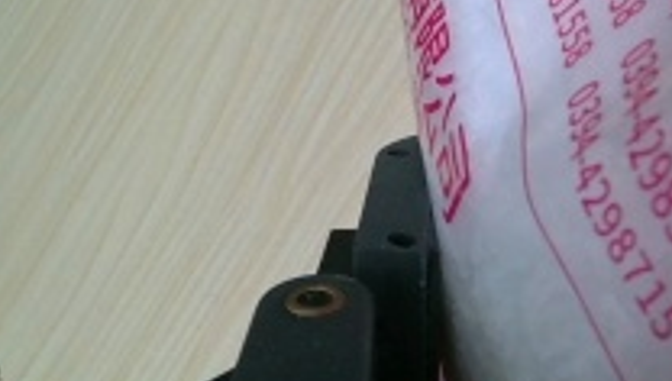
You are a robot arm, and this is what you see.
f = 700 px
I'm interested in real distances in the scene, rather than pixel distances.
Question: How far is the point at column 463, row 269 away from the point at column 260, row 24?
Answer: 23.0 cm

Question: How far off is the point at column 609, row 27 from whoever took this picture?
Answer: 6.0 cm

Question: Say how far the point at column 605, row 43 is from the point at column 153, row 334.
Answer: 23.6 cm

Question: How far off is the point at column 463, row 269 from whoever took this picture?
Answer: 7.0 cm

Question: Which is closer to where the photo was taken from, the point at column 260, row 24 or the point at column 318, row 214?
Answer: the point at column 318, row 214

